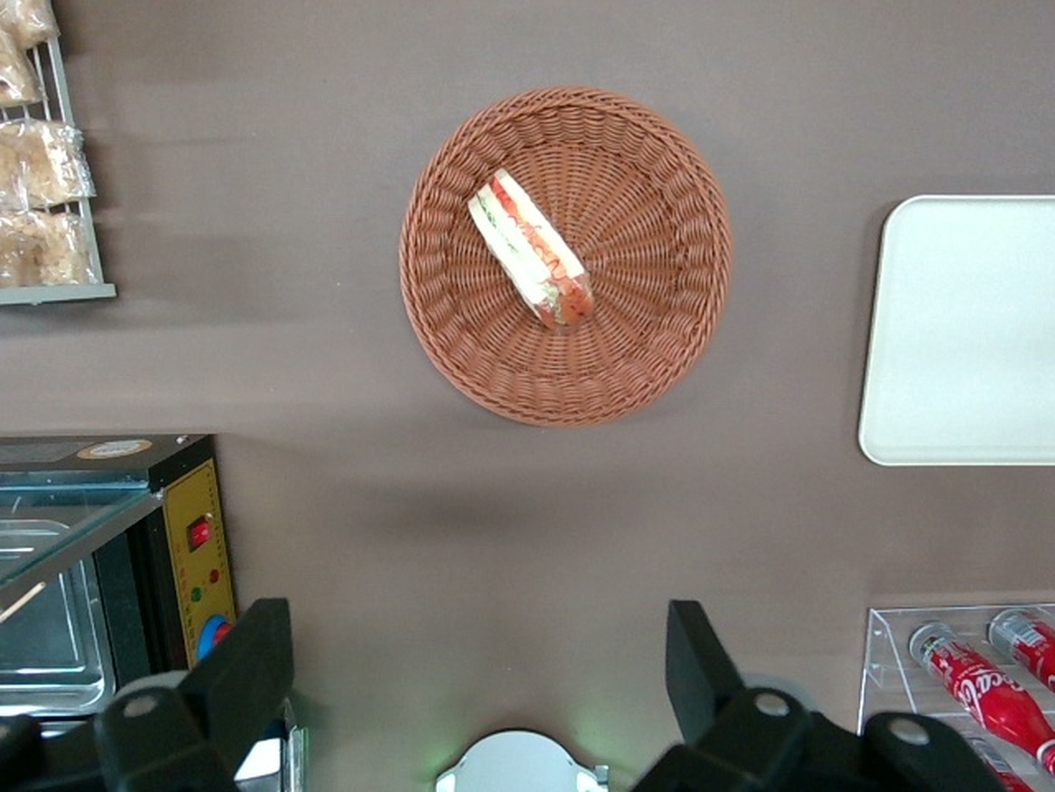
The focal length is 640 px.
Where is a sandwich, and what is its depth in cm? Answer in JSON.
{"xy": [528, 248], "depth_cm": 51.6}
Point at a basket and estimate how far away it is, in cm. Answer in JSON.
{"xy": [660, 314], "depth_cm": 61.4}
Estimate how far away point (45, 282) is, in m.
0.588
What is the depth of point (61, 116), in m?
0.585
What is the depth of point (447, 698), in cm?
72.8
